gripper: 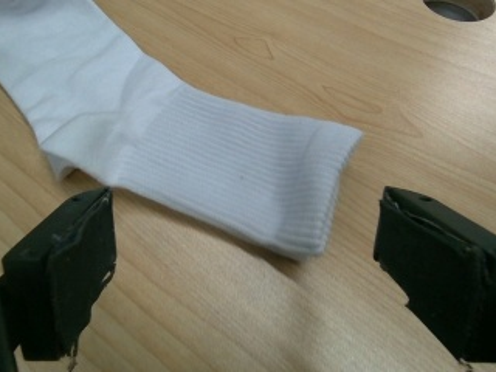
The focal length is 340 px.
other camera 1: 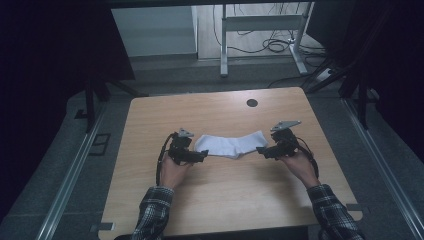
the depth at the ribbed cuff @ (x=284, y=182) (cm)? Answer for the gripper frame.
16.0
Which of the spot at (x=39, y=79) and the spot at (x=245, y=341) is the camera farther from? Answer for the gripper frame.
spot at (x=39, y=79)
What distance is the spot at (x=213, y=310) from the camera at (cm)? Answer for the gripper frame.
14.4
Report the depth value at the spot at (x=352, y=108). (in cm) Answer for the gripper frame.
20.3
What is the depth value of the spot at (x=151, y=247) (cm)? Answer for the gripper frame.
15.5
